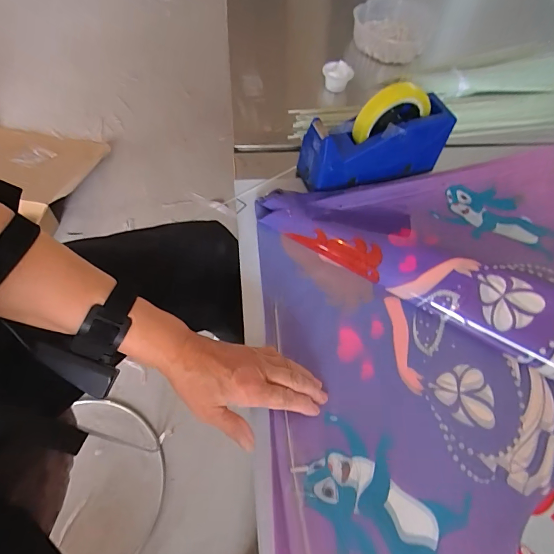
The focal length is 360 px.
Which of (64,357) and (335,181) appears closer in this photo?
(64,357)

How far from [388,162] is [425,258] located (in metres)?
0.154

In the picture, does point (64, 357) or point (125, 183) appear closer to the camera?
point (64, 357)

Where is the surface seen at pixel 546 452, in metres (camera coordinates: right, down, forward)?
(0.279, 0.181, 0.376)

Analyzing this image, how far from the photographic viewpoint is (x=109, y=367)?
326mm

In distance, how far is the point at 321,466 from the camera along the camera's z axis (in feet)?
1.153

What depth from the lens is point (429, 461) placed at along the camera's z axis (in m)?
0.366

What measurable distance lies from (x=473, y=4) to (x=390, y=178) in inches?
40.49

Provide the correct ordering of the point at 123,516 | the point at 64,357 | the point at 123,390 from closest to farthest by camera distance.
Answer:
1. the point at 64,357
2. the point at 123,516
3. the point at 123,390

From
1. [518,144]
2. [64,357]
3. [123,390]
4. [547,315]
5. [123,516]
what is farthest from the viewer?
[123,390]

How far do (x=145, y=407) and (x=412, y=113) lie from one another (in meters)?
0.756

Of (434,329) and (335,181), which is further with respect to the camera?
(335,181)

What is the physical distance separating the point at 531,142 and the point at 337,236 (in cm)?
42.8

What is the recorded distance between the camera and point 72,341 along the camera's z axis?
1.074 ft

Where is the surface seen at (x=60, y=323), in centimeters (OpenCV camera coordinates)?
(-18.1, 3.8, 30.3)

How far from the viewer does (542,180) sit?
55.5 centimetres

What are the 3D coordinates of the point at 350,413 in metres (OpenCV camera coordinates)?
(0.079, 0.146, 0.387)

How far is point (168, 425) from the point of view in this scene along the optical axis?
0.775m

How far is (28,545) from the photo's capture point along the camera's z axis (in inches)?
12.60

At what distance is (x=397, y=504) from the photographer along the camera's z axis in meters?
0.346

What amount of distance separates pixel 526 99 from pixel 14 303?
832 mm

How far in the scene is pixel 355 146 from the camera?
0.485m

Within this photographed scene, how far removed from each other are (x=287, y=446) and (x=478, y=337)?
9.92 inches
